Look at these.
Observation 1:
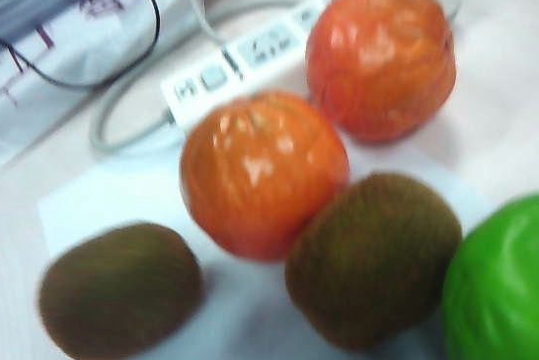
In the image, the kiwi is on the right.
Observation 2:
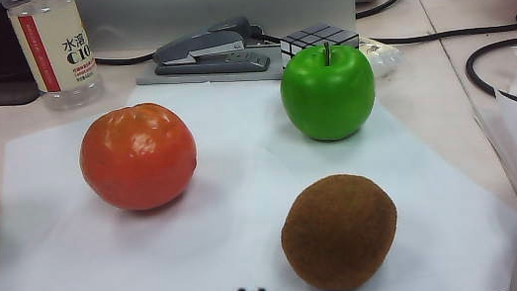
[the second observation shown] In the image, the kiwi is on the right.
